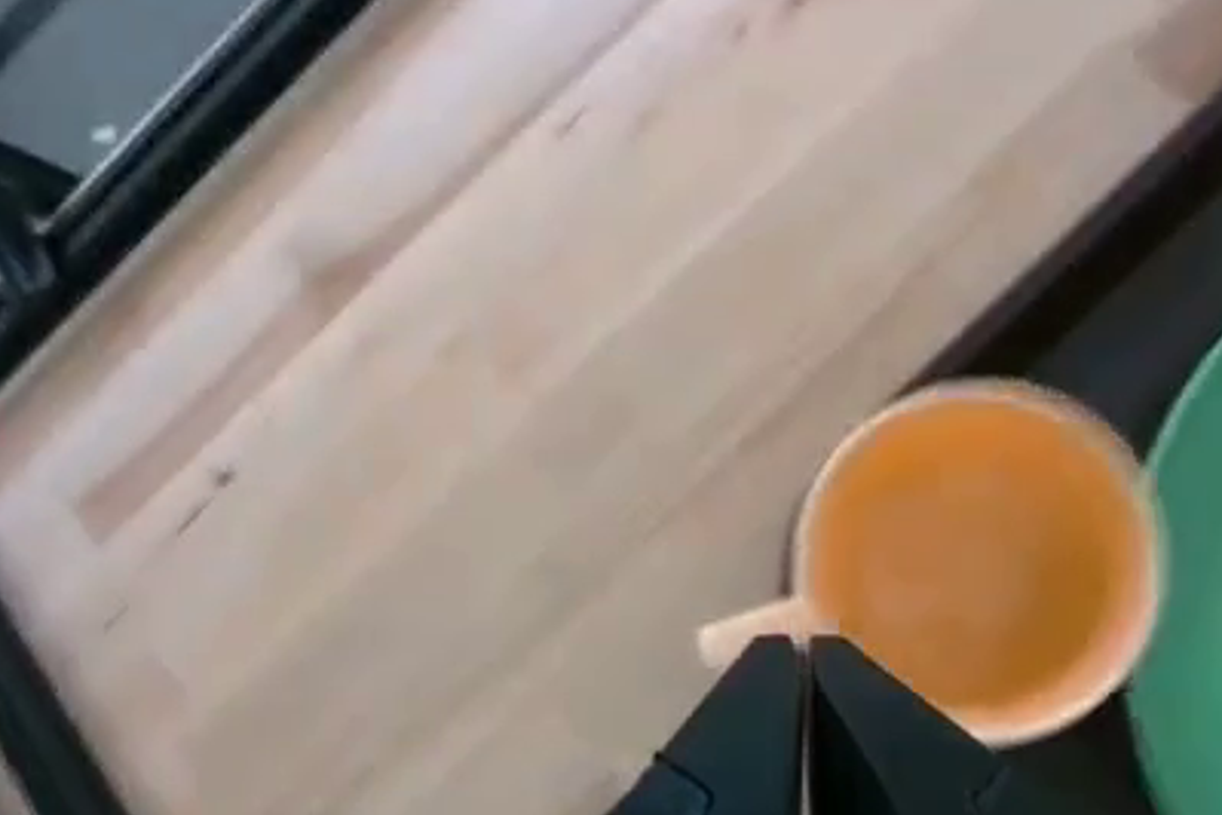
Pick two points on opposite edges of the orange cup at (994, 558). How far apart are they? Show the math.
Real size: about 8.7 cm
Edges: (803, 504), (1159, 606)
Size in the image = sqrt((1159 - 803)^2 + (606 - 504)^2) = 370 px
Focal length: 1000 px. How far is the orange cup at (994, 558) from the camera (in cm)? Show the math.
Distance = focal length * real size / size in the image = 1000 * 8.7 / 370 = 23.5 cm
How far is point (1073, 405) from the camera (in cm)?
32.4
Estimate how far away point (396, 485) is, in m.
0.380
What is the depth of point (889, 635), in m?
0.257
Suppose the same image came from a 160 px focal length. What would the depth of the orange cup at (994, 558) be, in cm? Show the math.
Distance = focal length * real size / size in the image = 160 * 8.7 / 370 = 3.8 cm
